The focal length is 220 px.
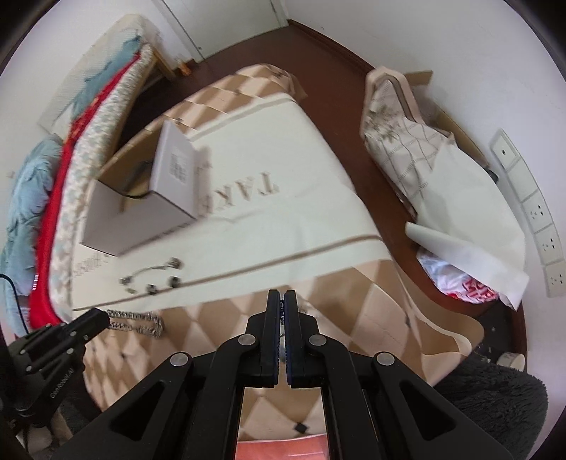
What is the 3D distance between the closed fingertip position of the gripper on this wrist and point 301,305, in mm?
60

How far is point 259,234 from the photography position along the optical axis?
0.704ft

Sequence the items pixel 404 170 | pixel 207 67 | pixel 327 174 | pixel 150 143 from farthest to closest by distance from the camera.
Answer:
pixel 207 67
pixel 404 170
pixel 150 143
pixel 327 174

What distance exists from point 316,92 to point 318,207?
3.114 feet

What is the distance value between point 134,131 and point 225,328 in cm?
184.2

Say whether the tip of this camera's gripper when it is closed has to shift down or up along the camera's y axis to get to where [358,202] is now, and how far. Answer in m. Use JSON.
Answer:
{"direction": "up", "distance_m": 0.074}

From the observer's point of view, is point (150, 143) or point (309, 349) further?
point (150, 143)

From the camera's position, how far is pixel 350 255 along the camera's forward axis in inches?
7.26

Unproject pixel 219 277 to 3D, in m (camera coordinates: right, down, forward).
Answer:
(-0.062, 0.037, 0.213)

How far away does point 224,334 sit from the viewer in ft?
0.638

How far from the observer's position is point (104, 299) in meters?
0.262

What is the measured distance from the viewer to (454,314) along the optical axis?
0.190 meters

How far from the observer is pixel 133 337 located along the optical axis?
8.83 inches

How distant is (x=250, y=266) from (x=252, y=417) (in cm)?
15.5

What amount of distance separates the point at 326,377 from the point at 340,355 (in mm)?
11

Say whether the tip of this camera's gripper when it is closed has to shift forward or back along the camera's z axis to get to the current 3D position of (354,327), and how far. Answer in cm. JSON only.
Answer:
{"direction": "forward", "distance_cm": 3.7}

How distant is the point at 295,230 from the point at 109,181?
1.052ft

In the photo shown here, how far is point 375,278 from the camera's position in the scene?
17.2 centimetres

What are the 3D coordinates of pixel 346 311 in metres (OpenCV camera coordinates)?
(0.055, 0.059, 0.172)

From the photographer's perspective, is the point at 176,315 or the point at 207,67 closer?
the point at 176,315

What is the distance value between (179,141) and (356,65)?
3.810ft

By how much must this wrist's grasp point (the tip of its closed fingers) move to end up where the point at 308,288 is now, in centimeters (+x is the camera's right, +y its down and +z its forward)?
(2.3, 0.5, 5.7)

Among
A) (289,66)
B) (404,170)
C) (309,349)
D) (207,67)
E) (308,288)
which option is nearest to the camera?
(309,349)

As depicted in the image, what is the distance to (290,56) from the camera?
3.410 feet

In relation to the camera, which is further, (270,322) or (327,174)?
(327,174)

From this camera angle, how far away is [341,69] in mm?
883

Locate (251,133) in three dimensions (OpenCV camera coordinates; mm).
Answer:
(-39, -140, 261)
